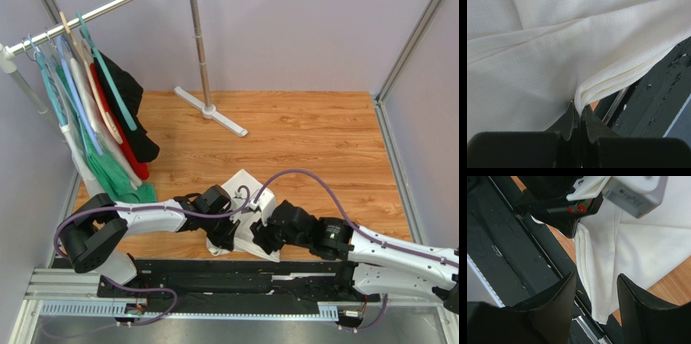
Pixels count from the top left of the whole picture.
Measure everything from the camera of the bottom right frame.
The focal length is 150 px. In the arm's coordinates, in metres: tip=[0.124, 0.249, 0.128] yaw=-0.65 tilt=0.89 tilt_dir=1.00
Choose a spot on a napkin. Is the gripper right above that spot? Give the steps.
Napkin: pixel (645, 239)
Going straight down, the gripper lands at: (602, 270)
Gap right in the picture ≈ 0.073 m
Gap up in the picture ≈ 0.051 m
Picture right, in the arm's axes = (cos(yaw), sin(yaw)) = (cos(-0.65), sin(-0.65)) = (0.796, -0.605)
Picture up, in the arm's axes = (-sin(yaw), cos(yaw)) = (0.605, 0.796)
Move = gap right · picture right + gap up · picture up = 0.073 · (0.796, -0.605) + 0.051 · (0.605, 0.796) = (0.089, -0.004) m
Goal = tip + move = (0.124, 0.249) + (0.089, -0.004) = (0.213, 0.245) m
Length of the move = √(0.089² + (-0.004)²) = 0.089 m
Lined up (within 0.02 m)? 0.089 ≥ 0.02, so no
